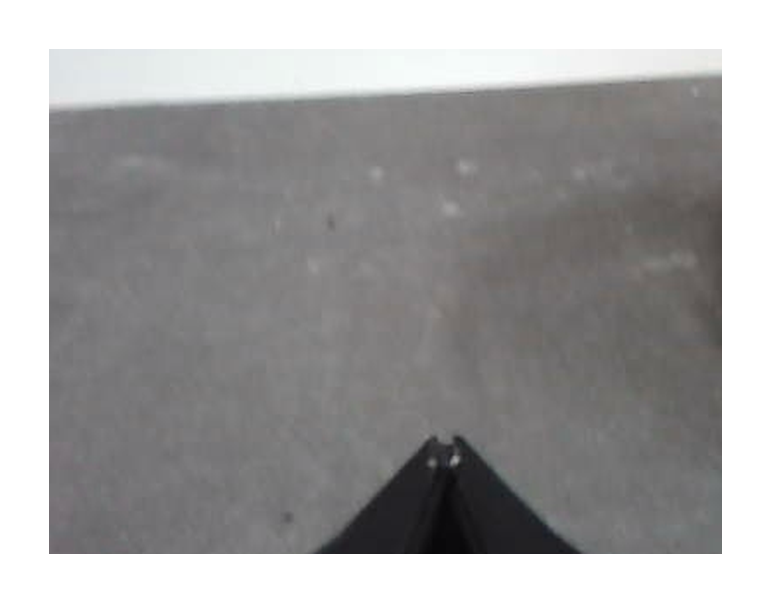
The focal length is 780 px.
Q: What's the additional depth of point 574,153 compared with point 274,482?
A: 27 cm.
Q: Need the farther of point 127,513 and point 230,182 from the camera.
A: Point 230,182.
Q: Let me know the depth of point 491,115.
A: 65 cm.
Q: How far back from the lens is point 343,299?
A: 41 cm.
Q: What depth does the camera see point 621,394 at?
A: 33 cm.
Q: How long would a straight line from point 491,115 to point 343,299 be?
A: 31 cm.
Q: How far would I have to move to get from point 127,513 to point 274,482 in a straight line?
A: 5 cm.
